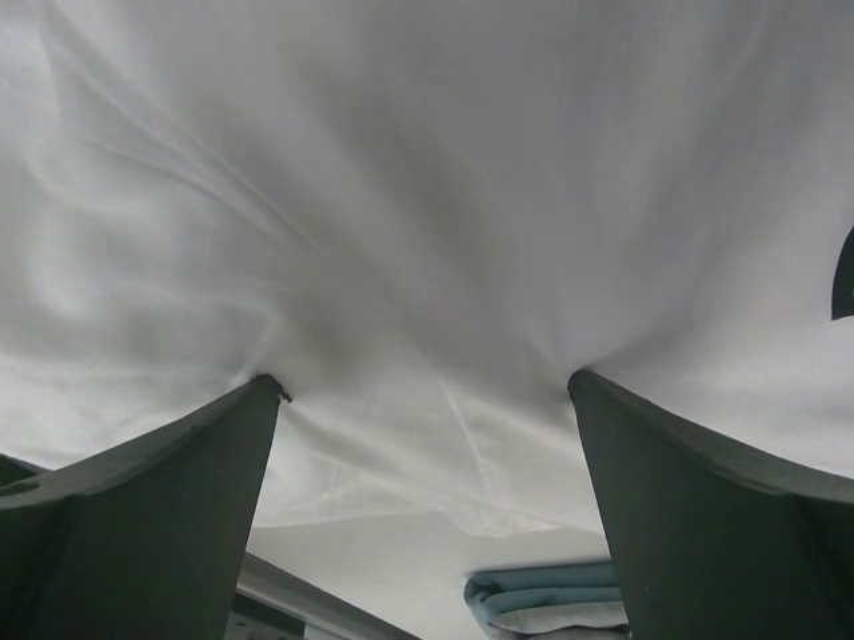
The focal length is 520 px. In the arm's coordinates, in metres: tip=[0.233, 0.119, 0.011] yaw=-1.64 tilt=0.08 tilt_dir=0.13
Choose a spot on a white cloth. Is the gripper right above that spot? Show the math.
White cloth: pixel (414, 210)
Spot straight below the gripper: (423, 387)
Gap right in the image: about -0.001 m
Gap up in the image: about 0.058 m
Image right, in the arm's axes = (cos(yaw), sin(yaw)) = (cos(-1.64), sin(-1.64)) = (-0.069, -0.998)
Image up, in the arm's axes = (-sin(yaw), cos(yaw)) = (0.998, -0.069)
Move = gap right * image right + gap up * image up = -0.001 * (-0.069, -0.998) + 0.058 * (0.998, -0.069) = (0.058, -0.003) m
Target = tip + move = (0.233, 0.119) + (0.058, -0.003) = (0.291, 0.116) m
Length of the move = sqrt(0.058^2 + (-0.003)^2) = 0.058 m
Lined up (within 0.02 m)? 0.058 >= 0.02, so no
